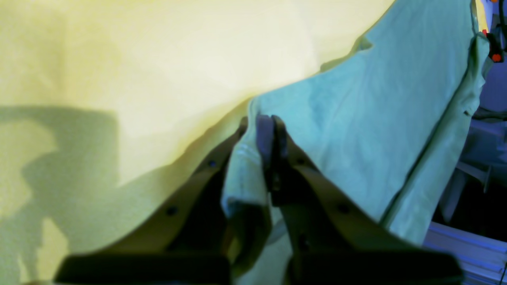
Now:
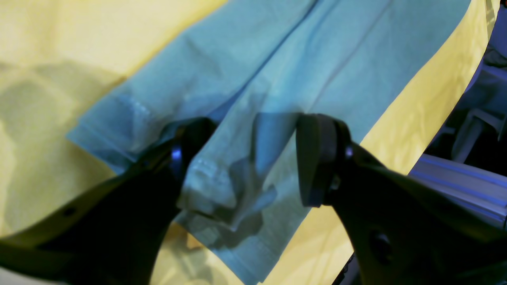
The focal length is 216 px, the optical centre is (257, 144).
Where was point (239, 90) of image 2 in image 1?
hidden
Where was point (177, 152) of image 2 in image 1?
moved
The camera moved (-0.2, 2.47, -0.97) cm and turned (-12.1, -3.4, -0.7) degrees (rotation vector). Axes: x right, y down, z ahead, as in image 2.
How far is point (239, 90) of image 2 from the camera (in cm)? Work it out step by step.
Same point in image 1: hidden, so can't triangulate
Depth ≈ 11.7 cm
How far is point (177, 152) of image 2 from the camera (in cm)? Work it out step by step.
Same point in image 1: it moved, so can't triangulate
Depth ≈ 8.4 cm
